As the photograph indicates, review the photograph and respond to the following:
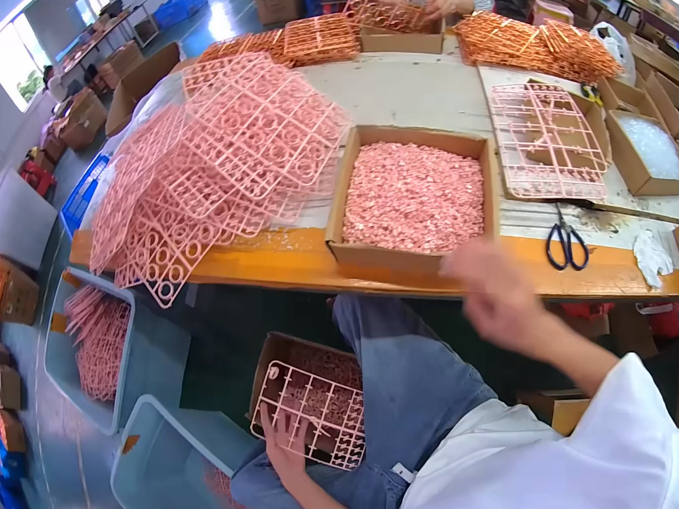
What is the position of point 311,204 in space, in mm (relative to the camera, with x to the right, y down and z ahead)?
(-48, -82, 503)

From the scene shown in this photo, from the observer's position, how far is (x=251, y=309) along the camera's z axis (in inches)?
62.44

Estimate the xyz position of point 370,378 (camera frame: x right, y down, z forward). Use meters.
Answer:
(0.051, 0.225, 0.523)

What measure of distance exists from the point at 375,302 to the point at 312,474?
1.225 ft

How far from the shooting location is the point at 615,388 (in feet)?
0.645

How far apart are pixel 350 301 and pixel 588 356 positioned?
44.0cm

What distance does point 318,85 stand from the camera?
586 millimetres

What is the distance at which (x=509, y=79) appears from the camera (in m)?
0.524

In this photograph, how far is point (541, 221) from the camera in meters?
0.401

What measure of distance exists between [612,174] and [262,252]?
0.644m

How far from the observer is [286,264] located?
1.502 ft

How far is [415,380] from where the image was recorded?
0.483m

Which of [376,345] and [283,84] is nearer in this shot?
[283,84]

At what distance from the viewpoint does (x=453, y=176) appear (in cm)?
41.7

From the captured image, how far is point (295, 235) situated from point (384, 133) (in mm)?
210

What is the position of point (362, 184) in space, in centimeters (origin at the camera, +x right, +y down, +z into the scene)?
(3.2, -10.0, 43.0)

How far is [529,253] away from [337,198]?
0.956ft

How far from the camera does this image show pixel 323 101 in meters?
0.470

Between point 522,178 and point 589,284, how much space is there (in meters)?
0.199
